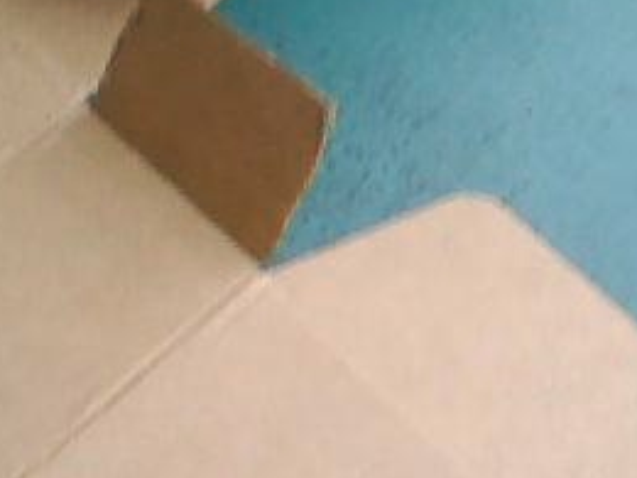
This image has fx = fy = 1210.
What's the distance from my viewpoint to pixel (611, 420), in metres? Just the number.
0.477
How far from pixel (153, 145) is pixel (390, 300), in metres? Just the number.
0.111
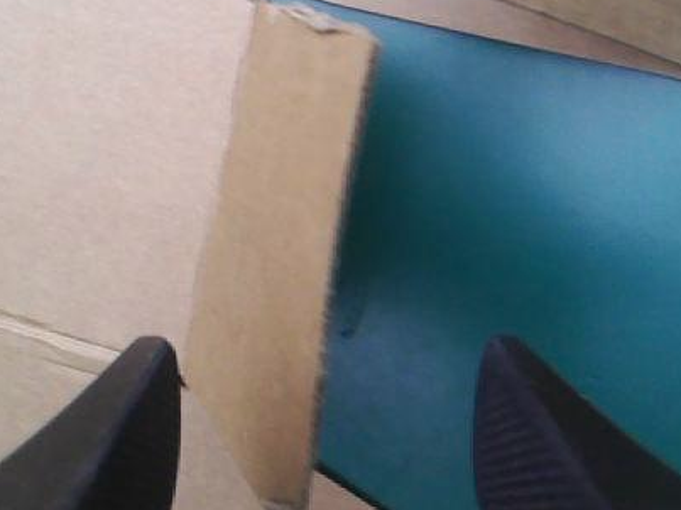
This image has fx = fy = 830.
What's the distance from my viewpoint to pixel (644, 21), in metres? Just the number.
0.166
How far from pixel (112, 326) is pixel (207, 176), in metres? Just the number.
0.047
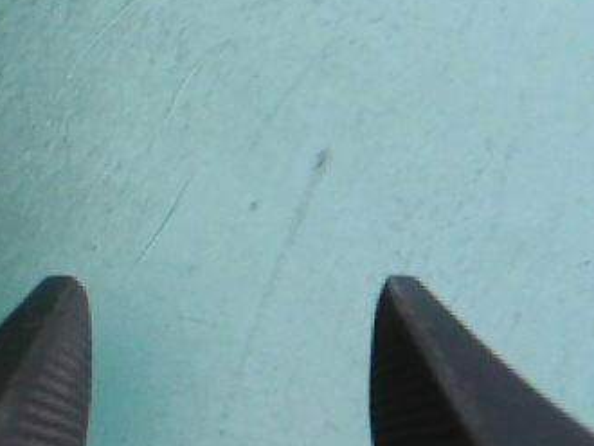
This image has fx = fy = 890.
What's the distance from my viewpoint to pixel (272, 331), in metres? Just the number.
0.395
How far from pixel (530, 412) is pixel (33, 346), in metres? Just the number.
0.051
